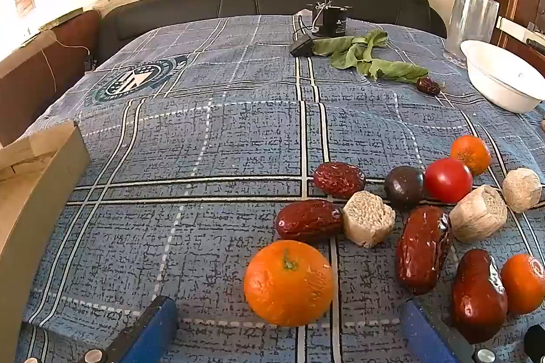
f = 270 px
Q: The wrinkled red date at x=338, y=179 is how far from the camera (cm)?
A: 14.3 cm
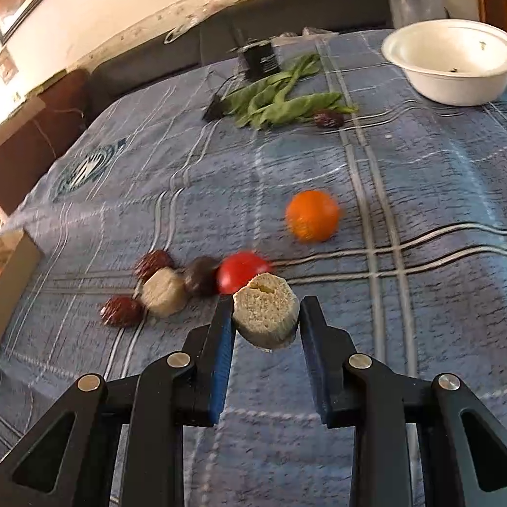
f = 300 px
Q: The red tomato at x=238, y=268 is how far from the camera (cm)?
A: 15.2 cm
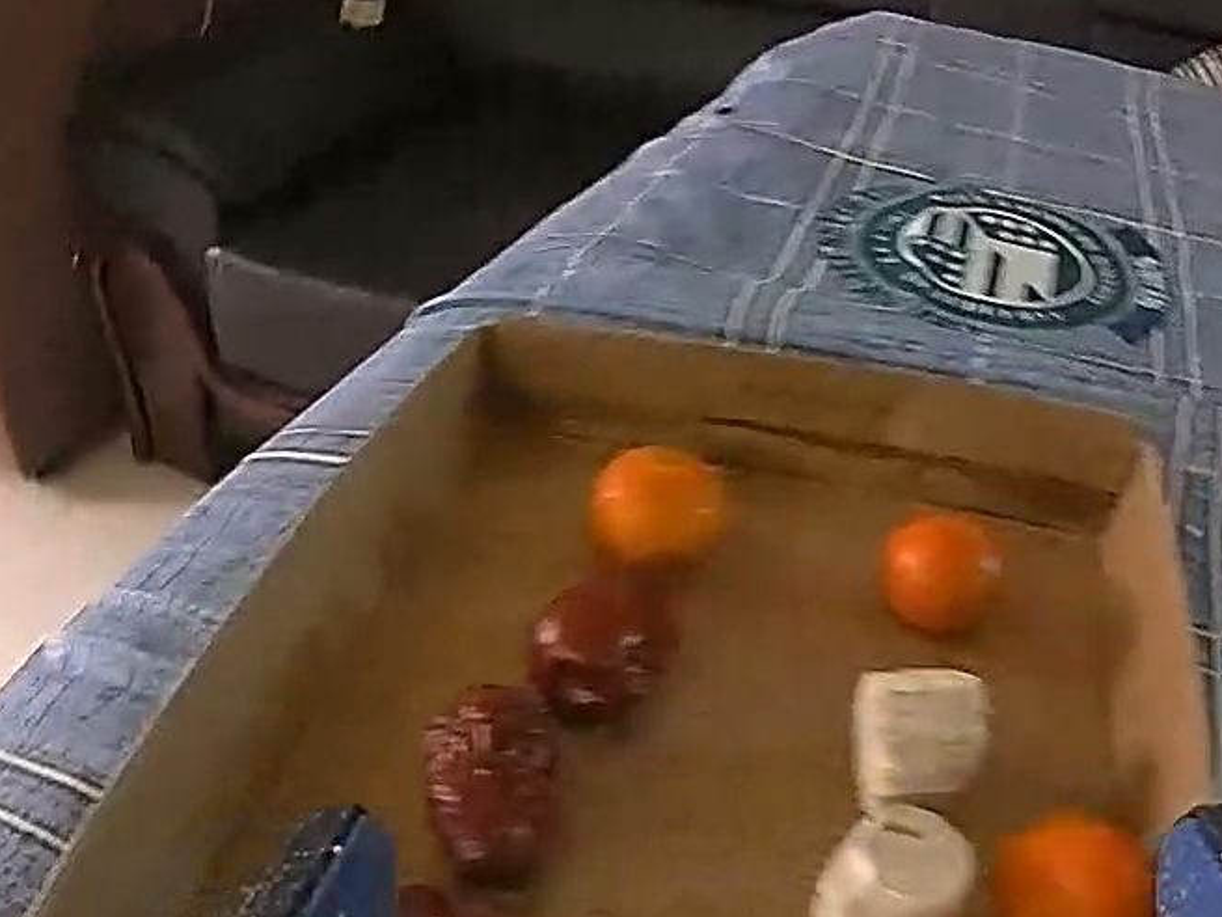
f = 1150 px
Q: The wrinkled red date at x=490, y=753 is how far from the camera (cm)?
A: 22.2 cm
